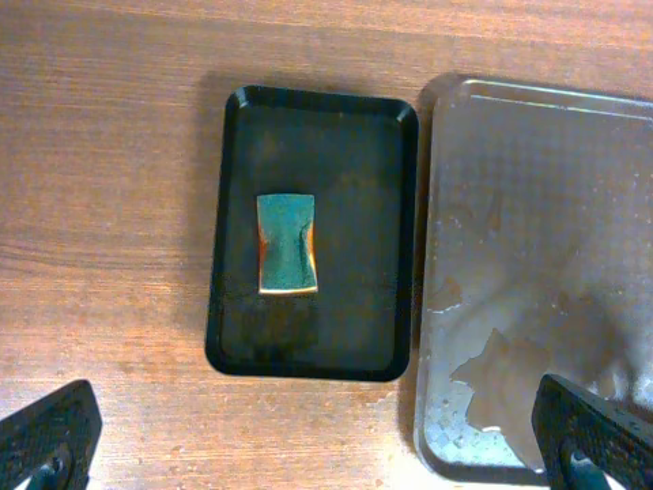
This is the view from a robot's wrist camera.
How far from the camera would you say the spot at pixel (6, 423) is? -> 72mm
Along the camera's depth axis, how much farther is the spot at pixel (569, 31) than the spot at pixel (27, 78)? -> 68mm
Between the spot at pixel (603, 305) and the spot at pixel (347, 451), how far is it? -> 312mm
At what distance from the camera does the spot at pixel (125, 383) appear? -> 417mm
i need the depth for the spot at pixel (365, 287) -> 451mm
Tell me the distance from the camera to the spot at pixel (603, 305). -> 475mm
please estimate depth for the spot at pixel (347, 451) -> 432mm
